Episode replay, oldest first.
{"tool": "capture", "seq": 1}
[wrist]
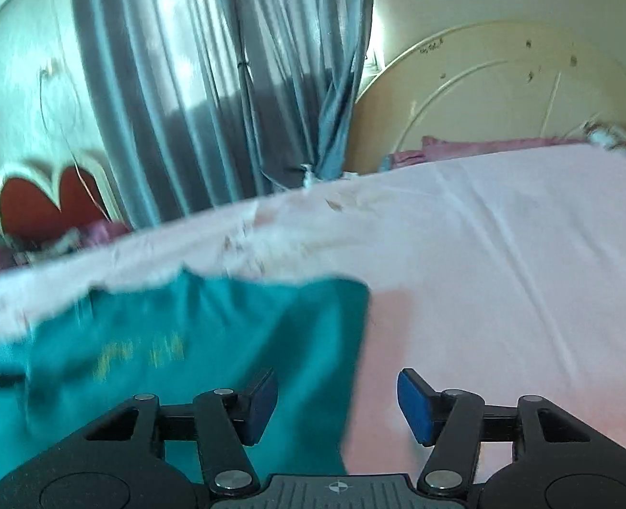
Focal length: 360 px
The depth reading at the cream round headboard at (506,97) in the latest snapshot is 1.27 metres.
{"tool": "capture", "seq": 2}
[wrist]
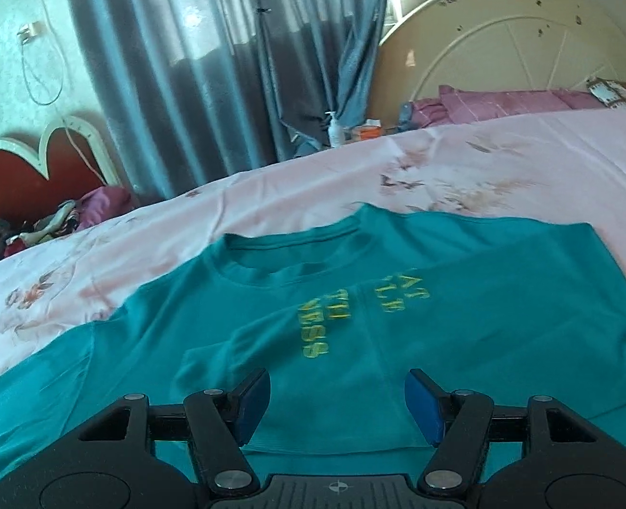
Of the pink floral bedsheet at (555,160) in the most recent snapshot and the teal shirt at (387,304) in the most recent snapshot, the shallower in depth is the teal shirt.
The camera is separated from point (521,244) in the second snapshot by 0.28 metres.
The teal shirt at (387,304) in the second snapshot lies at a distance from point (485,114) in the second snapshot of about 1.26 metres.
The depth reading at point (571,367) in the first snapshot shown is 0.17 metres.
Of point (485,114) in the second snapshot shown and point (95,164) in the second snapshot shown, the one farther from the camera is point (95,164) in the second snapshot shown.
